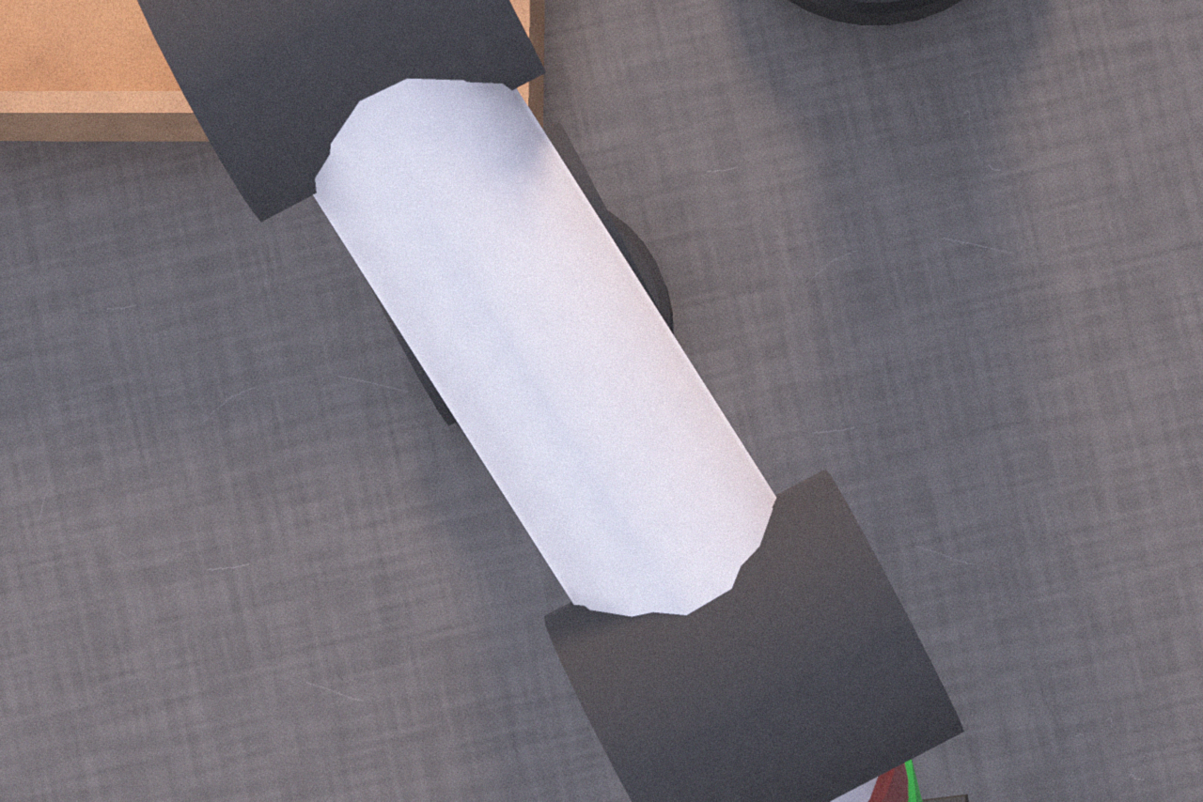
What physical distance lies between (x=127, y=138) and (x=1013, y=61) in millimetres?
385

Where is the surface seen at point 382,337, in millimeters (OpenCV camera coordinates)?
(-95, -27, 1748)

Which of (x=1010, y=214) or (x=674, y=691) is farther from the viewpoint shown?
(x=1010, y=214)

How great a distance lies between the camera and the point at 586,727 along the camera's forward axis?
5.664 ft

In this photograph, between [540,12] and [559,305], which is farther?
[540,12]

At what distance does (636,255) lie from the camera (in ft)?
5.607

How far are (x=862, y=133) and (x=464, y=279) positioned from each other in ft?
2.095

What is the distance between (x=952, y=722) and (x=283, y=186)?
24.2 centimetres

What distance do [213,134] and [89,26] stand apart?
2.179 ft

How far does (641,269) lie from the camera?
5.605 ft

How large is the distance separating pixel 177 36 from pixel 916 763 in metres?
0.697

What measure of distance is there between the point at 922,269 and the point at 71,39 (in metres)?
0.384

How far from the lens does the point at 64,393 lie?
5.759ft

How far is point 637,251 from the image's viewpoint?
170.9 cm

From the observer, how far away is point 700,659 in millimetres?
1122

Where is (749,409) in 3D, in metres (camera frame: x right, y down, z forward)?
(0.063, 0.004, 1.735)

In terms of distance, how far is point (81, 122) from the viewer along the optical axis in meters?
1.716

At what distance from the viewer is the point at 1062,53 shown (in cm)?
174.0

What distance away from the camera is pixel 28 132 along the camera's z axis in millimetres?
1745

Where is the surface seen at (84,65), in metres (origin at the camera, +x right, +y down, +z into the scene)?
(-0.226, -0.147, 1.766)
